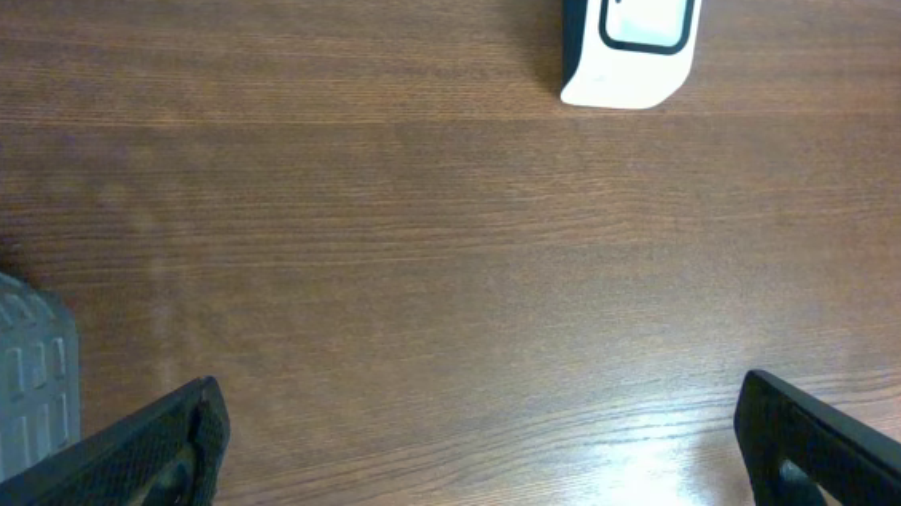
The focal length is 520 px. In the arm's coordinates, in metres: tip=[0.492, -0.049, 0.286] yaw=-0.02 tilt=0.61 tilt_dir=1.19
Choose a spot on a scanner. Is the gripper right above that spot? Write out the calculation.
Scanner: at (635, 15)
Going straight down, the gripper lands at: (385, 309)
Gap right in the picture ≈ 0.166 m
Gap up in the picture ≈ 0.212 m
Picture right, in the arm's axes = (cos(yaw), sin(yaw)) = (cos(-0.02), sin(-0.02)) = (1.000, -0.020)
Picture up, in the arm's axes = (-sin(yaw), cos(yaw)) = (0.020, 1.000)
Move = gap right × picture right + gap up × picture up = 0.166 × (1.000, -0.020) + 0.212 × (0.020, 1.000) = (0.170, 0.209) m
Target = tip + move = (0.492, -0.049) + (0.170, 0.209) = (0.662, 0.160) m
Length of the move = √(0.170² + 0.209²) = 0.269 m
Lined up (within 0.02 m)? 0.269 ≥ 0.02, so no
